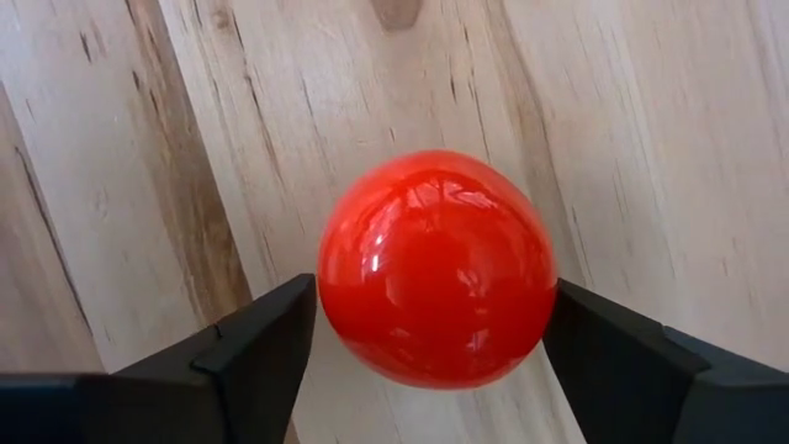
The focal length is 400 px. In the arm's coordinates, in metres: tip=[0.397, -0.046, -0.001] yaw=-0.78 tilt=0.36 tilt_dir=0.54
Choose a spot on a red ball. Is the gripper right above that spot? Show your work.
Red ball: at (434, 268)
Where the gripper would land: (434, 295)
Offset right in the image ≈ -0.005 m
Offset up in the image ≈ 0.011 m
Image right, in the arm's axes = (cos(yaw), sin(yaw)) = (cos(-0.78), sin(-0.78)) = (0.711, -0.703)
Image up, in the arm's axes = (-sin(yaw), cos(yaw)) = (0.703, 0.711)
Move = offset right × image right + offset up × image up = -0.005 × (0.711, -0.703) + 0.011 × (0.703, 0.711) = (0.004, 0.011) m
Target = tip + move = (0.397, -0.046) + (0.004, 0.011) = (0.401, -0.035) m
Length of the move = √(0.004² + 0.011²) = 0.012 m
Lined up (within 0.02 m)? 0.012 < 0.02, so yes
